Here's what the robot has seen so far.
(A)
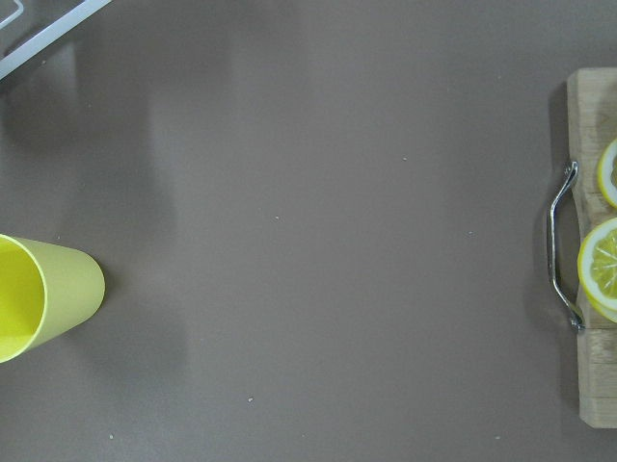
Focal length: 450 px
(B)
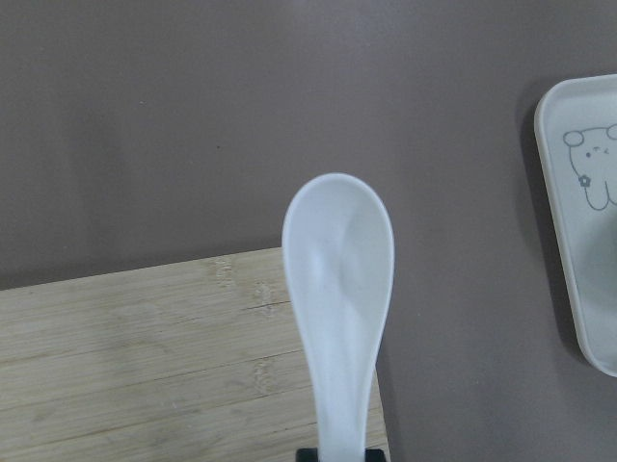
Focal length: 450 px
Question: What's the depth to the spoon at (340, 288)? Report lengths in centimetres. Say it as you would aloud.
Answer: sixteen centimetres

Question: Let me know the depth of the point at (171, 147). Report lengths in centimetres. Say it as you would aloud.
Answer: twenty-eight centimetres

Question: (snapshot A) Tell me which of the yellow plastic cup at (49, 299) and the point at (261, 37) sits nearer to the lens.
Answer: the yellow plastic cup at (49, 299)

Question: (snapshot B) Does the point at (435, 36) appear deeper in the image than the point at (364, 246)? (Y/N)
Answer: Y

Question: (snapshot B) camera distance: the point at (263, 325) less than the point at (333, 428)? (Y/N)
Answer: N

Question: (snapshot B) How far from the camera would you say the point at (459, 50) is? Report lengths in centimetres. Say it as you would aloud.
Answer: thirty-three centimetres

